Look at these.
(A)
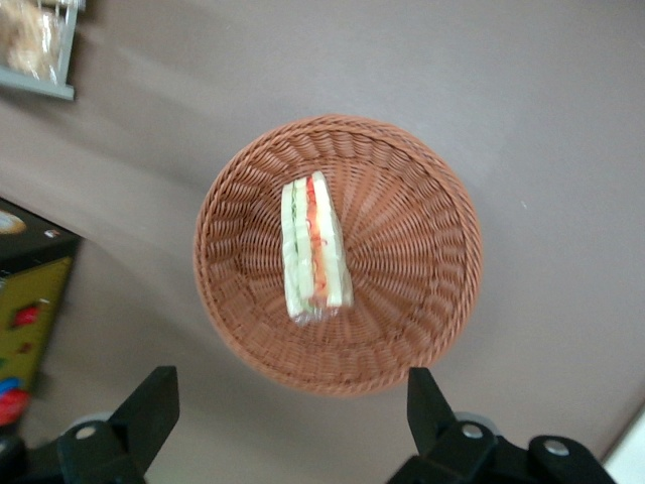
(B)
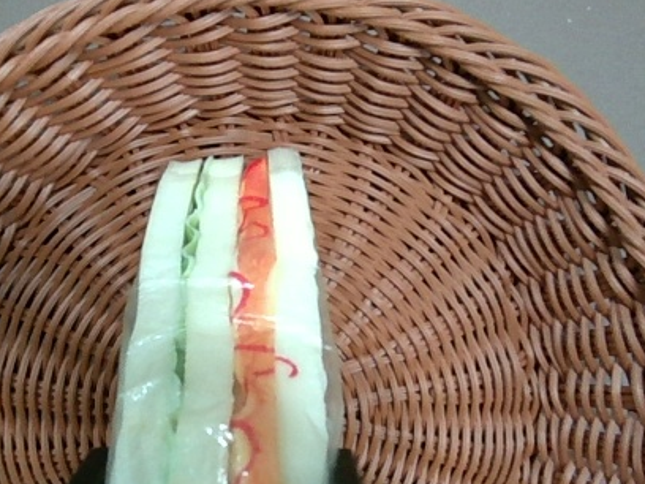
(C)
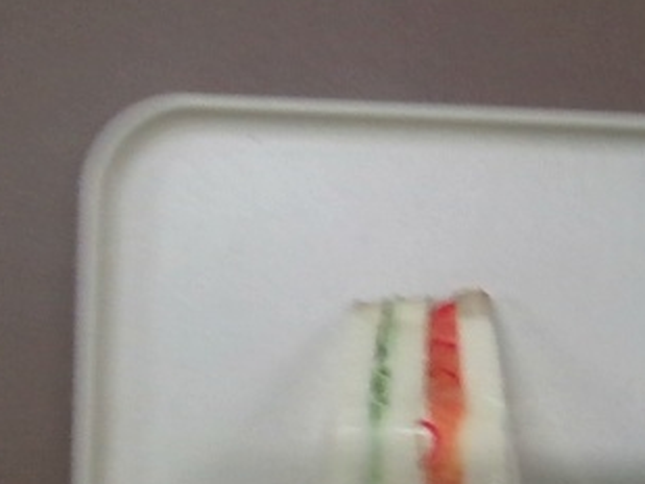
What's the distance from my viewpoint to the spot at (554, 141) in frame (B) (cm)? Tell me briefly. I'd estimate 19.6cm.
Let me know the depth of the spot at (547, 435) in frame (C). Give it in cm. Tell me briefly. 26.0cm.
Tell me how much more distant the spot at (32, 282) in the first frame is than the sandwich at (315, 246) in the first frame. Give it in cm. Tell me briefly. Roughly 6.5cm.
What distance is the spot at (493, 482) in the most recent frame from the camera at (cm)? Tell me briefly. It's about 19.4cm away.
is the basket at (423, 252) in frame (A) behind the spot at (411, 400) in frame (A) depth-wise yes
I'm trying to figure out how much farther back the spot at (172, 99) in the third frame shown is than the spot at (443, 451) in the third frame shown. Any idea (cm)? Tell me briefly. Roughly 8.6cm farther from the camera.
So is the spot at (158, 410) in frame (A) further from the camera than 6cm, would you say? yes
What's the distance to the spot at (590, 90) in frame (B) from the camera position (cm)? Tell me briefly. Estimated at 25.7cm.
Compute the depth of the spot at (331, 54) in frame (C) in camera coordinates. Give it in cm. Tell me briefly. Close to 28.5cm.
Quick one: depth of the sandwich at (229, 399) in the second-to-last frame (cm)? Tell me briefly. 13.8cm, roughly.
